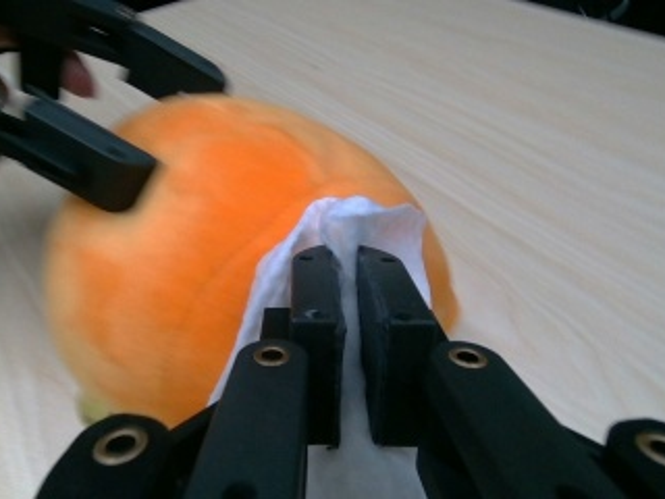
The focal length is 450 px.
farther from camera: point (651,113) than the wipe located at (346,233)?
Yes
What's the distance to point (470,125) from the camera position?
0.317 meters
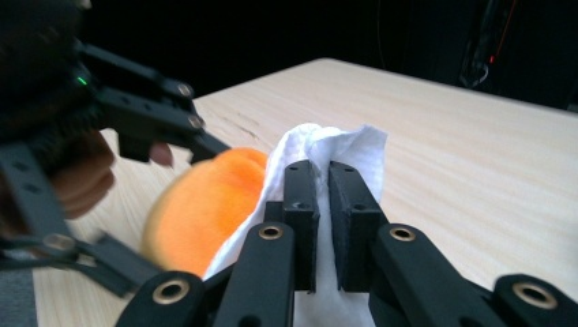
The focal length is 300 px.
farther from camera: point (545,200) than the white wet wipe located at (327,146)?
Yes
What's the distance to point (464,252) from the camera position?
0.231 meters
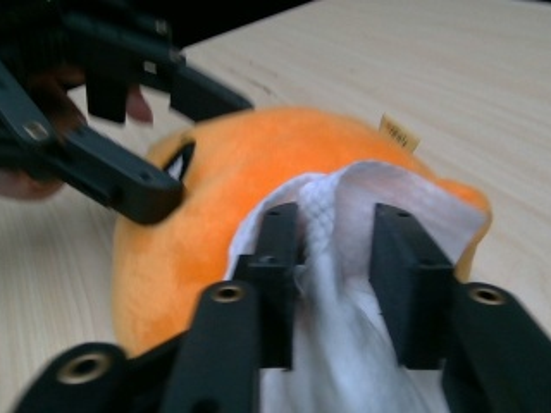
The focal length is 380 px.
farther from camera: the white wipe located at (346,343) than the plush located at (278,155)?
No
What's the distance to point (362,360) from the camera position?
0.081 meters
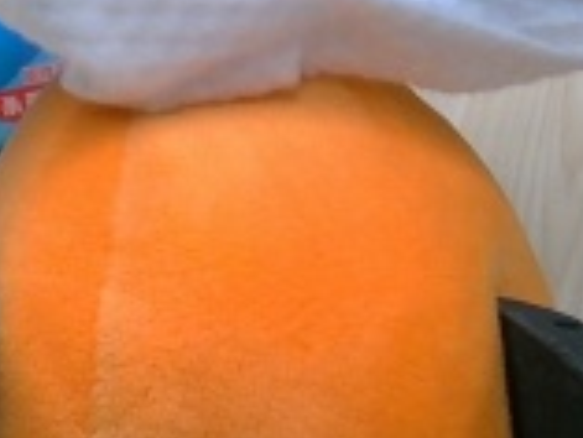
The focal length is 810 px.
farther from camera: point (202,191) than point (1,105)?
No
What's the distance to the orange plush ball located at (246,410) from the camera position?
0.076 meters
